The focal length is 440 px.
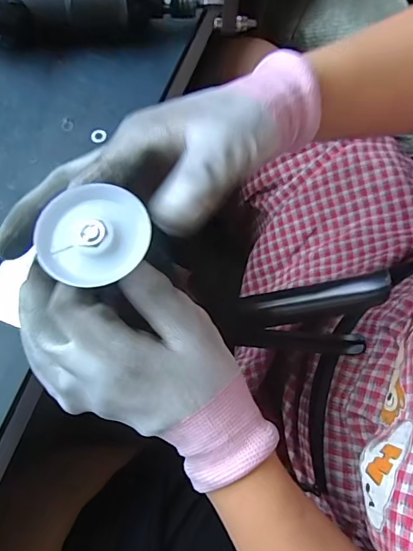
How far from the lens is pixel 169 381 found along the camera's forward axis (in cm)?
20.9

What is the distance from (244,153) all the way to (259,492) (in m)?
0.174

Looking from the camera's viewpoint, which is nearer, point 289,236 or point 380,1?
point 289,236

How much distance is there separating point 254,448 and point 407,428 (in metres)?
0.086

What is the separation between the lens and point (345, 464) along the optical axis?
30.1cm

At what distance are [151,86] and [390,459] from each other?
0.335 metres

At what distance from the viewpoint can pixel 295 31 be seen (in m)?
0.540

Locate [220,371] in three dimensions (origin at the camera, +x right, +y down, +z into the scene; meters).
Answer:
(0.007, 0.051, 0.223)

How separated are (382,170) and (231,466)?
0.314 metres

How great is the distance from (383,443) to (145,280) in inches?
6.43

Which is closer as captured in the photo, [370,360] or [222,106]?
[222,106]

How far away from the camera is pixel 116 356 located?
20.3 cm

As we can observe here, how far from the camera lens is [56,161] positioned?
1.129 feet

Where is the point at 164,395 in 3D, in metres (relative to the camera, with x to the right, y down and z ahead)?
(-0.021, 0.060, 0.210)

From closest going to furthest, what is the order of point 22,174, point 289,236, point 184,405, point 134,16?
point 184,405, point 22,174, point 134,16, point 289,236

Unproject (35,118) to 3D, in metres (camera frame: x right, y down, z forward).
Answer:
(-0.139, -0.124, 0.361)

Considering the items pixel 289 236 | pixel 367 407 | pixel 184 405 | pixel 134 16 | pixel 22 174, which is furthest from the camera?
pixel 289 236

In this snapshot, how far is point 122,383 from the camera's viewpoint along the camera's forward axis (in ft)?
0.673

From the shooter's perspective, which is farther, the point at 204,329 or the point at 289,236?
the point at 289,236

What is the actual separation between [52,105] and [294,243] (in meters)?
0.253

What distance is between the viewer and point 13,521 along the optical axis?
0.338 m

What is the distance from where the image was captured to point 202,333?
0.729 ft

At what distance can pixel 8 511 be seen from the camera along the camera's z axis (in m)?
0.339
